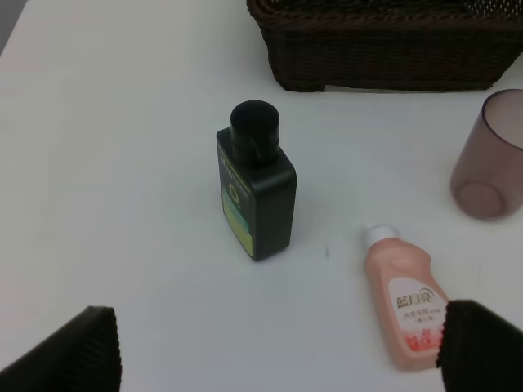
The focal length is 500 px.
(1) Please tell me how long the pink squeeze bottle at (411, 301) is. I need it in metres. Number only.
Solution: 0.114
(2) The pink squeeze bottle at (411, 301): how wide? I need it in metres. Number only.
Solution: 0.048
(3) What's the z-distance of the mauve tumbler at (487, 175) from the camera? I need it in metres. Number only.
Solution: 0.404
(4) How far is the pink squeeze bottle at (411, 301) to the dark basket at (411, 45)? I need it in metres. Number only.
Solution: 0.253
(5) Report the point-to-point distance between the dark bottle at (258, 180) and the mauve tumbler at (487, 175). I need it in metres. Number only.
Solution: 0.194
